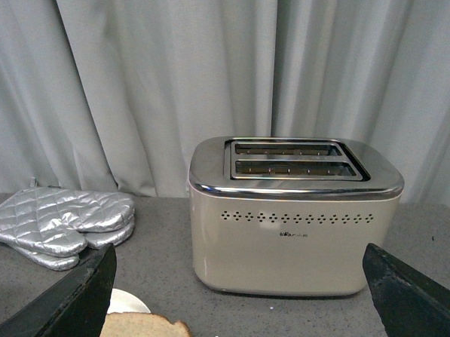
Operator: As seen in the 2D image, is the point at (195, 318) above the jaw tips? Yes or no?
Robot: No.
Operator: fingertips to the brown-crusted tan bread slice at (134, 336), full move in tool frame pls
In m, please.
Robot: It's 0.096 metres left, 0.261 metres down and 0.137 metres forward.
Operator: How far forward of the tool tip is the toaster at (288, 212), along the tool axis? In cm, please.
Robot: The toaster at (288, 212): 19.5 centimetres.
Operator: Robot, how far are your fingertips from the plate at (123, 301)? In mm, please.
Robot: About 352 millimetres.
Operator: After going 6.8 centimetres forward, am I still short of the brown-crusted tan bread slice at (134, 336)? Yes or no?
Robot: Yes.
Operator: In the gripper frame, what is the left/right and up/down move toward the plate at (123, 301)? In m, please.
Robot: To line the gripper up with the plate at (123, 301) in its own frame, it should move 0.123 metres left and 0.268 metres down.
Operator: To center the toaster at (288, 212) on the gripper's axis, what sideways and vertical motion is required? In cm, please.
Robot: The alignment correction needed for the toaster at (288, 212) in the end effector's frame is 7.9 centimetres right and 12.3 centimetres down.
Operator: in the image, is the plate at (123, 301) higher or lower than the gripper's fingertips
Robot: In the image, the plate at (123, 301) appears lower than the gripper's fingertips.
